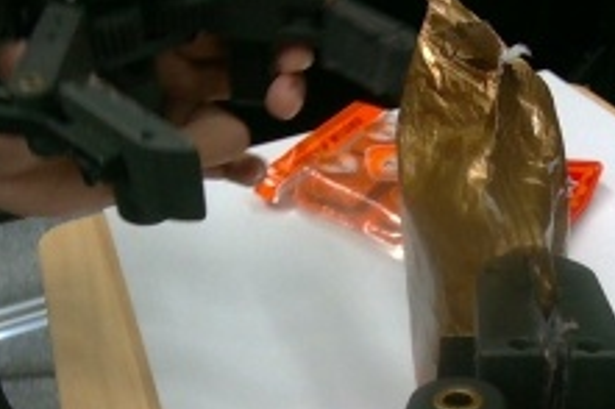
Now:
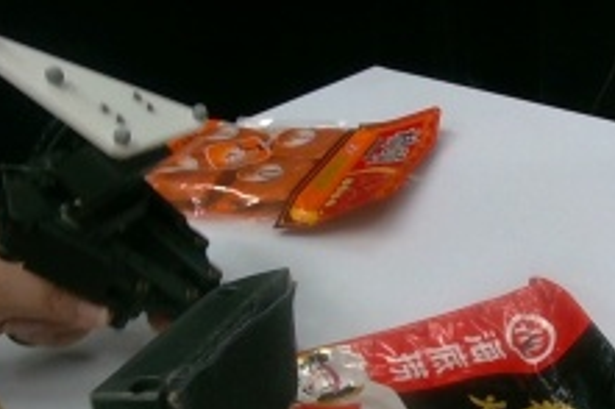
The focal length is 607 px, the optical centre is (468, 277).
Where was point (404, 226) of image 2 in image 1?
hidden
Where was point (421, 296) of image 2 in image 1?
hidden
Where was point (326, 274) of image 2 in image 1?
hidden
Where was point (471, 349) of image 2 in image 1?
out of view
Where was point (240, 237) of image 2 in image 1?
[381, 262]
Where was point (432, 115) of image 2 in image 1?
[593, 169]
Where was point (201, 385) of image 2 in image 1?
on the gripper
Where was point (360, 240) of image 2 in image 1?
hidden
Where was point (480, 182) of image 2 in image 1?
out of view
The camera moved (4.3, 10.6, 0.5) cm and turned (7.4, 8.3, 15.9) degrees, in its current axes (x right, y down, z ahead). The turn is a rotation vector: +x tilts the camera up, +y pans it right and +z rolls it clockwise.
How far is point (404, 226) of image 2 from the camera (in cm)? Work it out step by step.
Same point in image 1: hidden, so can't triangulate
Depth ≈ 44.5 cm
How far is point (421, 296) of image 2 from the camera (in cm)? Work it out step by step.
Same point in image 1: hidden, so can't triangulate
Depth ≈ 37.9 cm
